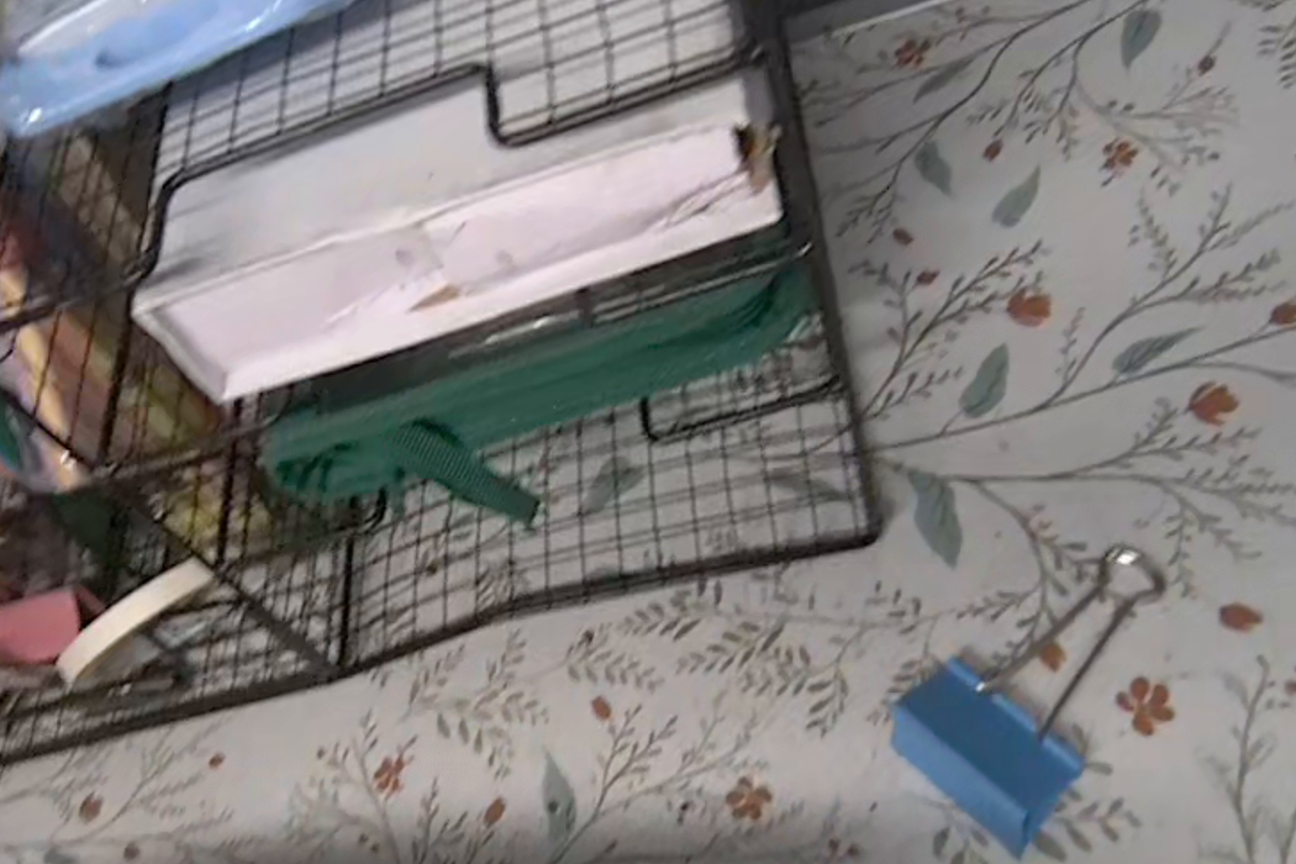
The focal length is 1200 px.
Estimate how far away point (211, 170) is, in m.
0.30
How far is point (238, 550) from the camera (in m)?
0.50
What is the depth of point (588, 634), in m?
0.45
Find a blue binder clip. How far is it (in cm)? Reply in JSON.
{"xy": [973, 741], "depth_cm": 36.6}
